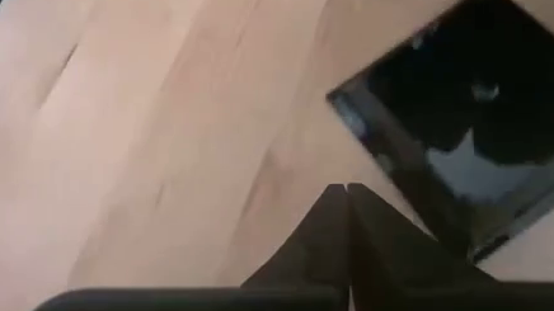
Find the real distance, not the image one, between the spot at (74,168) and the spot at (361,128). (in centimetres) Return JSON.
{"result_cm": 9.8}

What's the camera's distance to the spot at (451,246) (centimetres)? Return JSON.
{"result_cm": 9.7}

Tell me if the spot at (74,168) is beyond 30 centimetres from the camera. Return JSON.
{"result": false}

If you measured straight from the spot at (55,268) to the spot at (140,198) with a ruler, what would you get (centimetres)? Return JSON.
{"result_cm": 3.4}

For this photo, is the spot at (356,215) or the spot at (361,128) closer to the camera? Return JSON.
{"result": "spot at (356,215)"}

